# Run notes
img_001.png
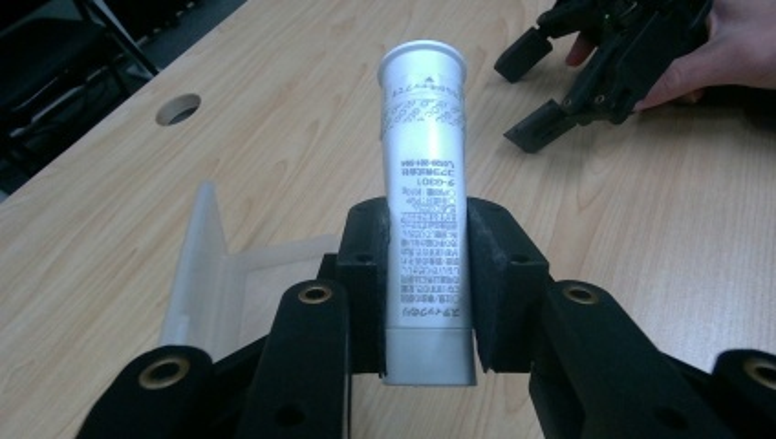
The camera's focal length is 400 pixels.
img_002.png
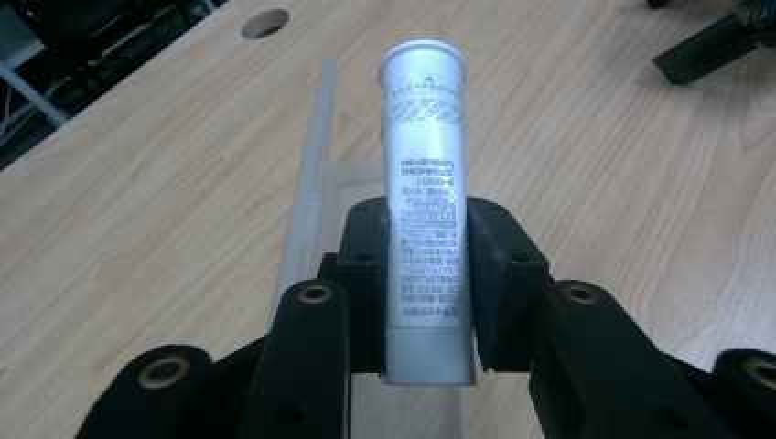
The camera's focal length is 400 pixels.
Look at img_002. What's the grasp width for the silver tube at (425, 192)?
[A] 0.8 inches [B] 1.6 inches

A

